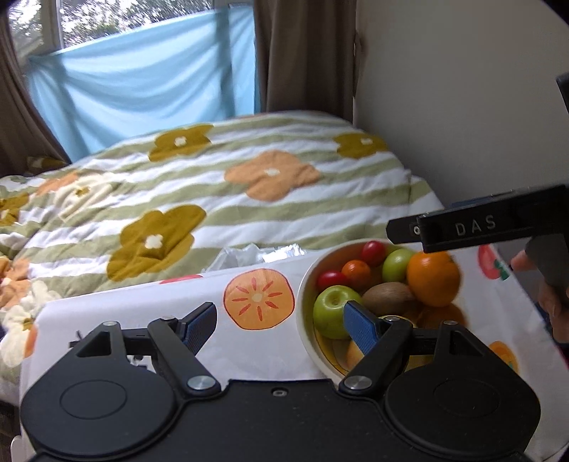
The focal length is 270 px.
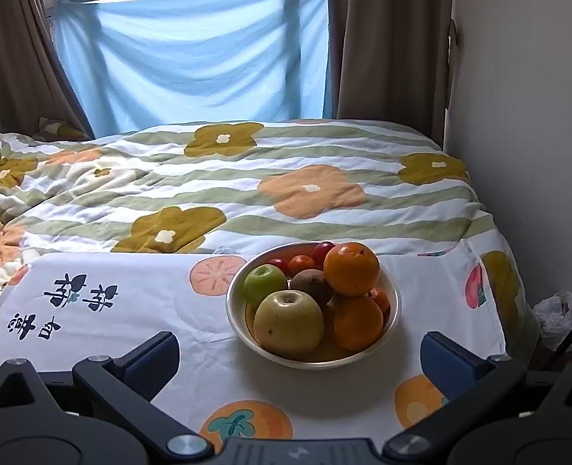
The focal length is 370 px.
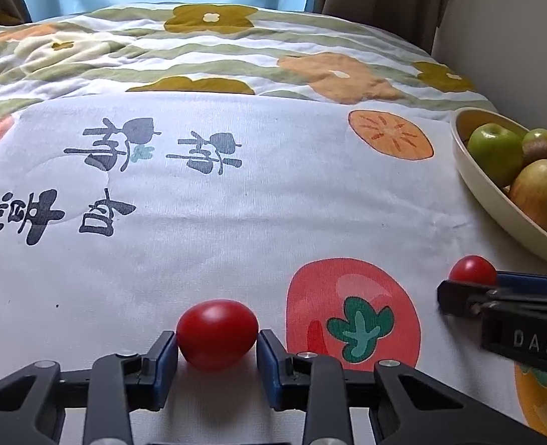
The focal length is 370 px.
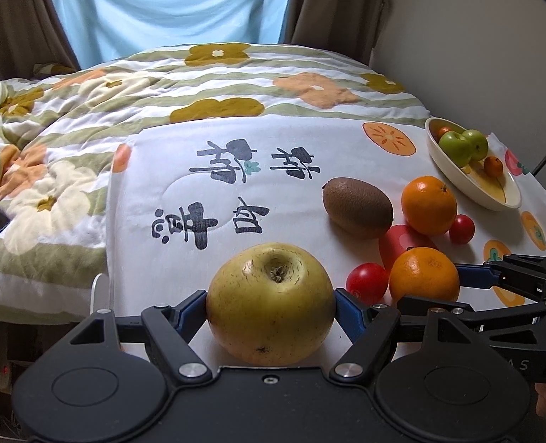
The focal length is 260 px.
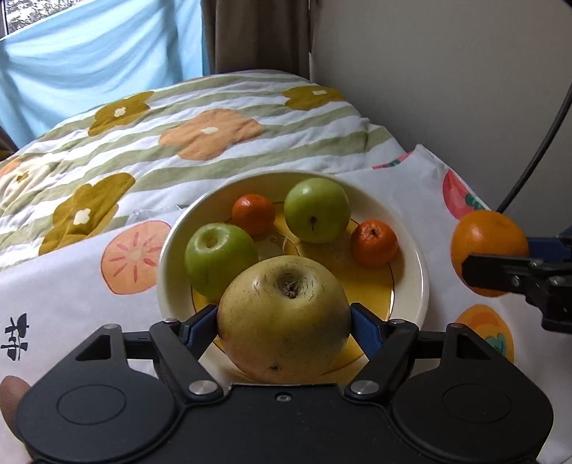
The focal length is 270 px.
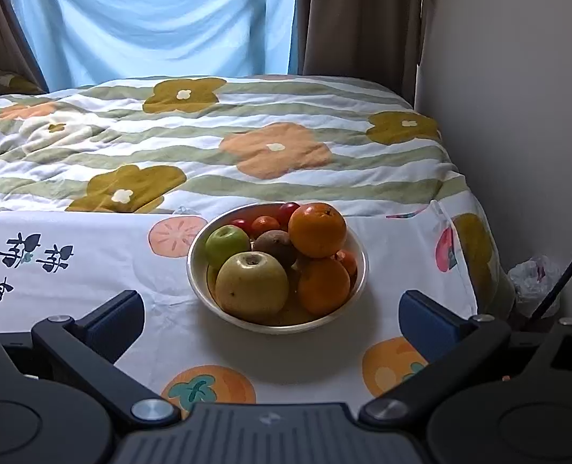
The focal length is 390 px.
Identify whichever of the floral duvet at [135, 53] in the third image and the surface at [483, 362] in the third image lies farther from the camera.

floral duvet at [135, 53] in the third image

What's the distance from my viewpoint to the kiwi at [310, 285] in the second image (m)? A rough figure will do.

0.40

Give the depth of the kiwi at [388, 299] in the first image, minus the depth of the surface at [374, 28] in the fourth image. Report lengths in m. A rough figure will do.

-0.89

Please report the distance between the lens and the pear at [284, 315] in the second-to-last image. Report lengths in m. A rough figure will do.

0.11

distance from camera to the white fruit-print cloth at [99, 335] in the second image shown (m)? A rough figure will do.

0.42

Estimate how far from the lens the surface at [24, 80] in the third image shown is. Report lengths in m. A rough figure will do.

0.69

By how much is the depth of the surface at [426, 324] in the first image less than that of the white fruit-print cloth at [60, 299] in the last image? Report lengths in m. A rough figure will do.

0.19

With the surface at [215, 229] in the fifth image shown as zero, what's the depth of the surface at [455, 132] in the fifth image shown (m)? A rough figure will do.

0.47

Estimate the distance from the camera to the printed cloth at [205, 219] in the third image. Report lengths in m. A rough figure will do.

0.22

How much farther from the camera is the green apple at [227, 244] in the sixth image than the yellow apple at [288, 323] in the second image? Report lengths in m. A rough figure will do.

0.07

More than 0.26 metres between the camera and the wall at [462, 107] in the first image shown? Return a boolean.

true

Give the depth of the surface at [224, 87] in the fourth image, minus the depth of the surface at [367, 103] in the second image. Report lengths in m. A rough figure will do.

-0.78

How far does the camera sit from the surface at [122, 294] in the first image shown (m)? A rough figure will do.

0.30

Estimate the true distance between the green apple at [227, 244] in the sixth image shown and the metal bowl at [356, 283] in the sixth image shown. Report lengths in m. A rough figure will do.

0.14

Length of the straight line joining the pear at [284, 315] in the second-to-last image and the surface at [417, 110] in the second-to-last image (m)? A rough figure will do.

0.89

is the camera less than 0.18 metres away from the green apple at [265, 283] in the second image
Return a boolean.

false

